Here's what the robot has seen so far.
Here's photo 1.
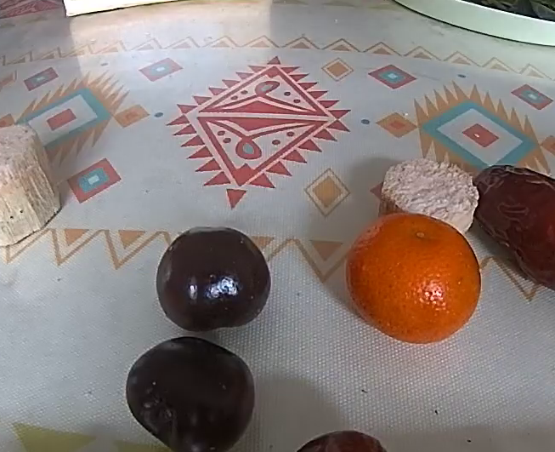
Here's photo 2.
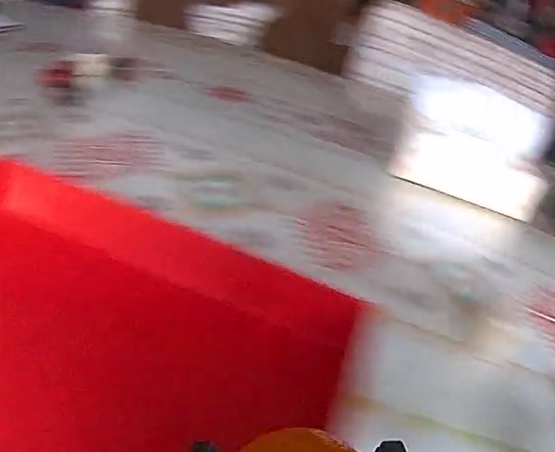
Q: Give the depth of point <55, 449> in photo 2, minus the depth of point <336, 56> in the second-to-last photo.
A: -81 millimetres.
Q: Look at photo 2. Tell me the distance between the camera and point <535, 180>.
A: 467 millimetres.
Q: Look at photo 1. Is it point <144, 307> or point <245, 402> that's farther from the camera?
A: Point <144, 307>.
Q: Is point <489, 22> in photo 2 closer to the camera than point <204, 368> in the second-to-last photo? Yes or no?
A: No.
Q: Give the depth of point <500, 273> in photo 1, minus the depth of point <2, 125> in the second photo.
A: -234 millimetres.
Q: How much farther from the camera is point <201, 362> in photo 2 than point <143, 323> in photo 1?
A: 93 millimetres.
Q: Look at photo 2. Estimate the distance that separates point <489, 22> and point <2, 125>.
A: 2919 millimetres.
